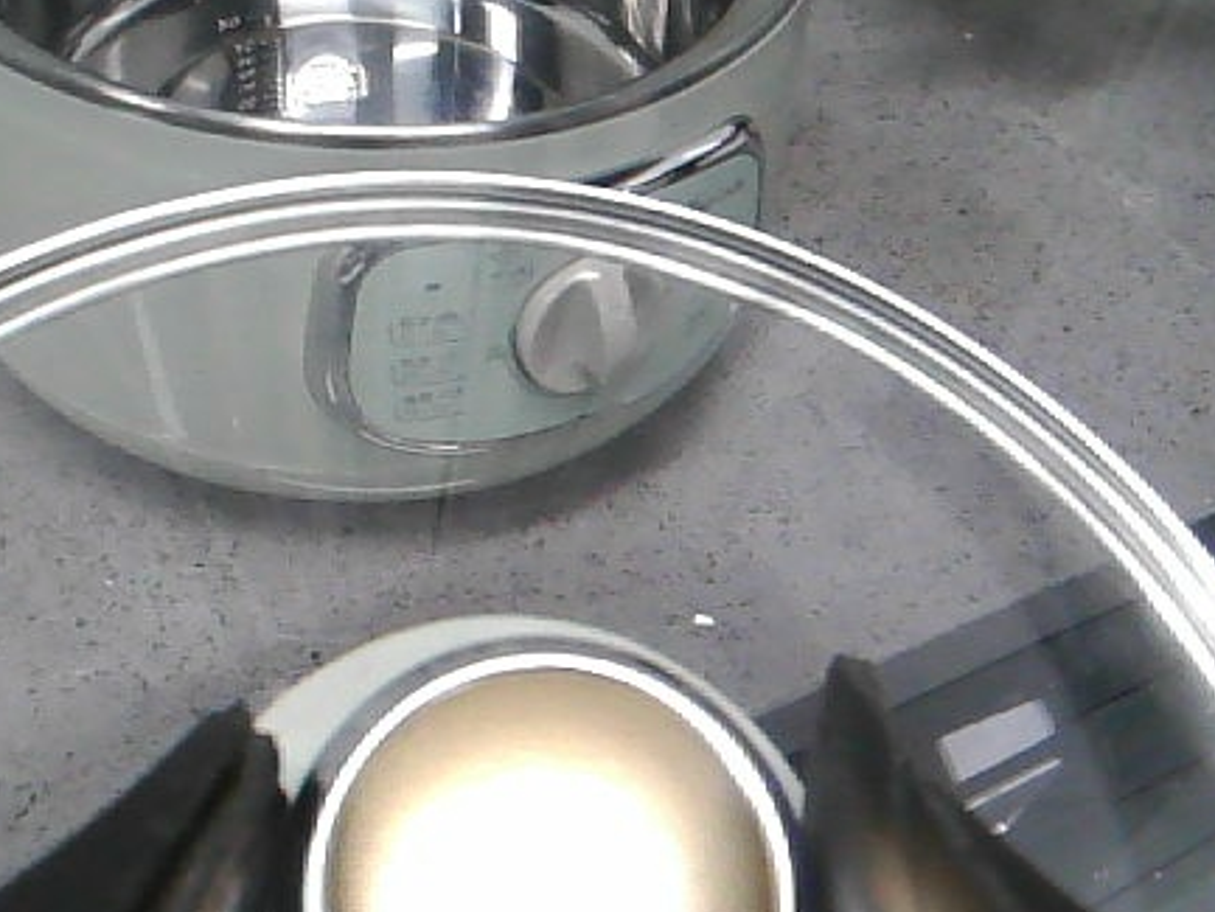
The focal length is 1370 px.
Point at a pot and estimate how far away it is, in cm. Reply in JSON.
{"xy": [49, 82], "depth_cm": 28.3}
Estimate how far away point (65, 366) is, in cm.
34.3
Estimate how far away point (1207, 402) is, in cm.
45.0
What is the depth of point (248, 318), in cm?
31.1
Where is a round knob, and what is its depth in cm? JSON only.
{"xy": [548, 893], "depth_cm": 10.5}
